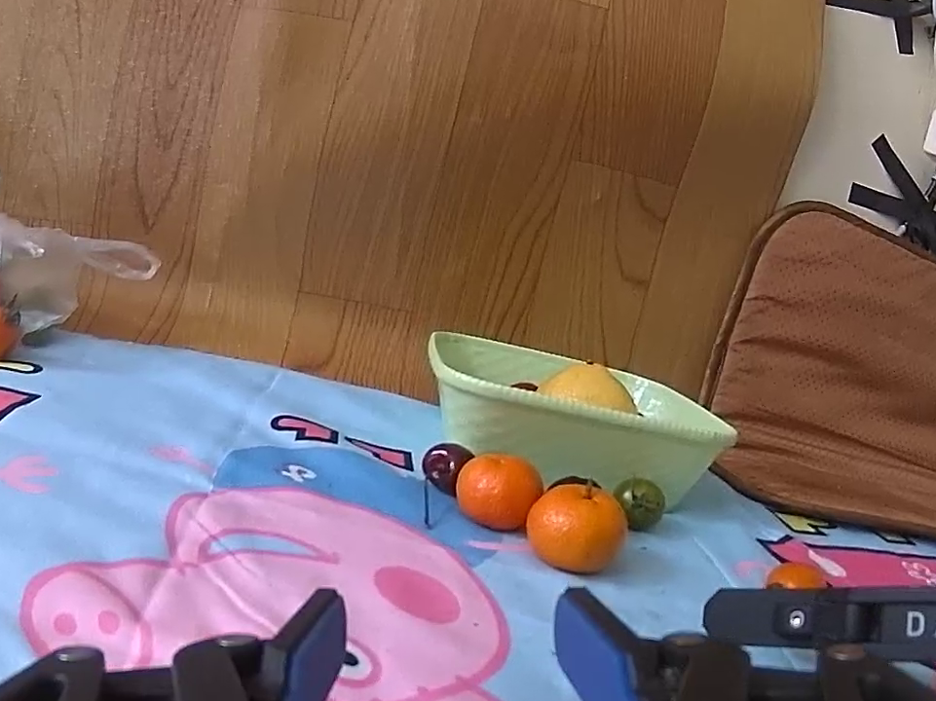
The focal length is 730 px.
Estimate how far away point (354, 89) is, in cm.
47.1
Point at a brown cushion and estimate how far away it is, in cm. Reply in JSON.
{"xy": [868, 371], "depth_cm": 56.1}
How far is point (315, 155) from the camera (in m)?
0.490
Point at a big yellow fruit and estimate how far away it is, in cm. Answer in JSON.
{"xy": [586, 376], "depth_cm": 41.2}
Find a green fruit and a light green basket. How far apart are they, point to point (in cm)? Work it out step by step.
Green fruit: at (646, 498), depth ≈ 34.9 cm
Light green basket: at (673, 437), depth ≈ 36.1 cm
Gap in the image plane ≈ 3.5 cm
Depth gap = 36.1 - 34.9 = 1.2 cm
Total distance = √(gap in the image plane² + depth gap²) = √(3.5² + 1.2²) = 3.7 cm
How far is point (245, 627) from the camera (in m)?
0.211
